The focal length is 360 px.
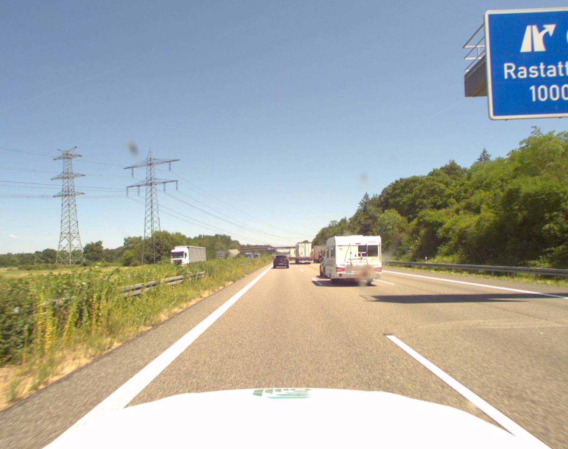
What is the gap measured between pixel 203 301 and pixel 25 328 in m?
6.67

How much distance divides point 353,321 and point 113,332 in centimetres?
502

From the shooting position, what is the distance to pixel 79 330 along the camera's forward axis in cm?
630

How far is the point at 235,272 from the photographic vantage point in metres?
26.4

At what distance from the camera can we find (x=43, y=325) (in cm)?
579

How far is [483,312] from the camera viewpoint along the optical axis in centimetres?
908

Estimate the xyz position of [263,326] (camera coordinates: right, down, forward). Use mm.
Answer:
(-448, 2195, 7586)

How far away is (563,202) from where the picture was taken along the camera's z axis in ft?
76.3

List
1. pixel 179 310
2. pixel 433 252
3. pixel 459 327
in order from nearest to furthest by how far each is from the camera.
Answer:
pixel 459 327
pixel 179 310
pixel 433 252

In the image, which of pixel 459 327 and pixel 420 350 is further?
pixel 459 327

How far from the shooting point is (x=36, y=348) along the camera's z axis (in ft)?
18.1

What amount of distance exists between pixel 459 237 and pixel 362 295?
1070 inches

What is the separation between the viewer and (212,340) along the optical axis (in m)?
6.39

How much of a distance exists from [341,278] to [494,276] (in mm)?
12772

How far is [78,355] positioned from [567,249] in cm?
2512

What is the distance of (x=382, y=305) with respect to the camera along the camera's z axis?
10.5 meters

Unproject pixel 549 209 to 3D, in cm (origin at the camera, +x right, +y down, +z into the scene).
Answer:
(1698, -88, 2337)

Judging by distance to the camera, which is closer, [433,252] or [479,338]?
[479,338]

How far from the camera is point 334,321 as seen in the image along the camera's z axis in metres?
8.06

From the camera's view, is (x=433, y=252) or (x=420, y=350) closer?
(x=420, y=350)

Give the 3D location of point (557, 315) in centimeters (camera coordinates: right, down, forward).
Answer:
(657, 218, 856)

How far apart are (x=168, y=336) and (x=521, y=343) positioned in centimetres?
626

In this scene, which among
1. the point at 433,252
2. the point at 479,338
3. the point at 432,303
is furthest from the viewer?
the point at 433,252
